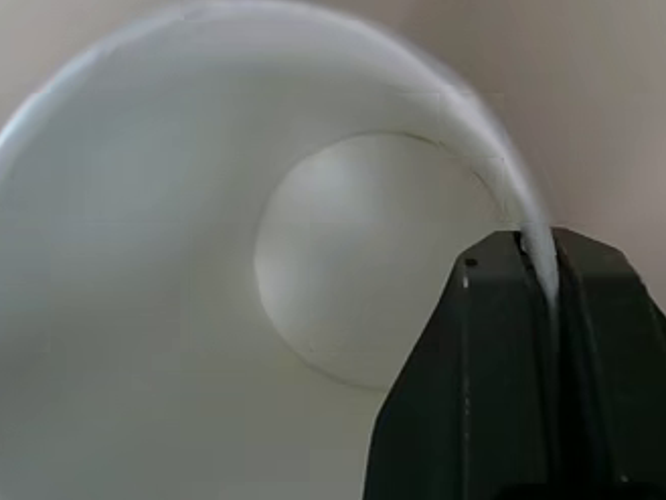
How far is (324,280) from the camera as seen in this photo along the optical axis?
0.155 meters

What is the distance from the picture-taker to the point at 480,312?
0.237 feet

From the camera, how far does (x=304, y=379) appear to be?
15.4 centimetres

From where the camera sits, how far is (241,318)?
0.508ft

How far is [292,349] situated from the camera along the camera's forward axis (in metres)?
0.159

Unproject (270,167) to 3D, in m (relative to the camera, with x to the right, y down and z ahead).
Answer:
(-0.011, -0.015, 0.149)

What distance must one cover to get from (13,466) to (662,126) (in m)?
0.127

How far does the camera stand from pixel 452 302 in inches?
2.96

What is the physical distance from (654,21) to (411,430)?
0.124 meters

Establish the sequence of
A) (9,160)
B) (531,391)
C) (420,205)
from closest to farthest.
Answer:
1. (531,391)
2. (9,160)
3. (420,205)

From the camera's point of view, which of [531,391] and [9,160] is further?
[9,160]

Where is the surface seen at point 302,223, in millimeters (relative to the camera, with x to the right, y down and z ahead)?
(-5, -5, 155)

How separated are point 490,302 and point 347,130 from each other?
0.253 feet

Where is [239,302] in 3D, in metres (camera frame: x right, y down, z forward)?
(-0.017, 0.010, 0.155)

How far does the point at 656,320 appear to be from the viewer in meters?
0.069

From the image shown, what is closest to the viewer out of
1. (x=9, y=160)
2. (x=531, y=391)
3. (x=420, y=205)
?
(x=531, y=391)

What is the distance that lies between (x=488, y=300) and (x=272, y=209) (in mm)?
87

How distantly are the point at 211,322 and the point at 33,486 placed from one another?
0.168ft

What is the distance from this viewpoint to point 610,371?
6.5cm

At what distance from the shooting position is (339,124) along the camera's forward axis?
143 millimetres

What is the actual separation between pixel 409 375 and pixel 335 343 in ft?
0.281
